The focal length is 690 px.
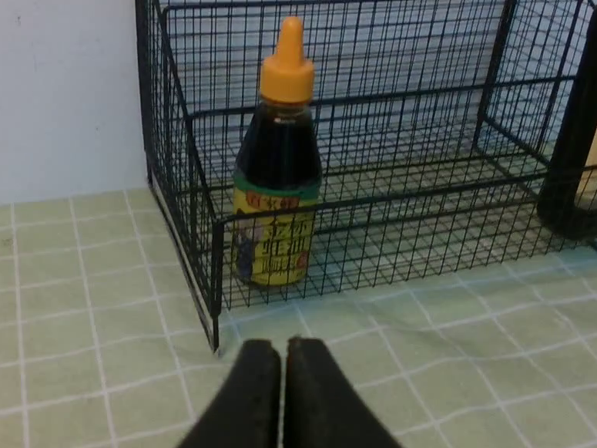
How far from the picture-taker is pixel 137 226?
583 millimetres

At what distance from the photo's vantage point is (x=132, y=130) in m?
0.601

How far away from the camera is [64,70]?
54.8cm

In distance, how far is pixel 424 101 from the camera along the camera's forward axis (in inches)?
27.64

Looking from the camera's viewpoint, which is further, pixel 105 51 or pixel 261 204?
pixel 105 51

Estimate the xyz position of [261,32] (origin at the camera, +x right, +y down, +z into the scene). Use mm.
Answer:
(-32, -164, 592)

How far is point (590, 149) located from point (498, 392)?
185 millimetres

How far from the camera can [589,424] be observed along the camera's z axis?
452mm

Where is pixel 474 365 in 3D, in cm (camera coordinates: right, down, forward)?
(11.9, 9.7, 48.1)

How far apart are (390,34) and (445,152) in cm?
15.0

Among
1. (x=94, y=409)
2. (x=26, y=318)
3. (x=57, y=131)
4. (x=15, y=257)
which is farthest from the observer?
(x=57, y=131)

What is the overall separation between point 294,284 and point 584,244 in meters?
0.264

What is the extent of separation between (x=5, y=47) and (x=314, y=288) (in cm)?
29.8

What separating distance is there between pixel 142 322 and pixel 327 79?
0.959 ft

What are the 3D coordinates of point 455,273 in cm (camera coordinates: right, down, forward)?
(12.6, 4.0, 56.7)

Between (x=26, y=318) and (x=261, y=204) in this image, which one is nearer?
(x=261, y=204)

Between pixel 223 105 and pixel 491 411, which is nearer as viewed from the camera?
pixel 491 411

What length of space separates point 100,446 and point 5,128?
0.287 meters

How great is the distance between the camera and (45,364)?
45.0 centimetres

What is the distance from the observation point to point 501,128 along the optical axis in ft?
2.398

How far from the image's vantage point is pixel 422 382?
0.466 meters

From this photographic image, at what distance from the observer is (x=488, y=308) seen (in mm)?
534

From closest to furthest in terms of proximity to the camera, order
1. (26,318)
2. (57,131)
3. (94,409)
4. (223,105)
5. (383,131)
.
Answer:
(94,409) < (26,318) < (57,131) < (223,105) < (383,131)
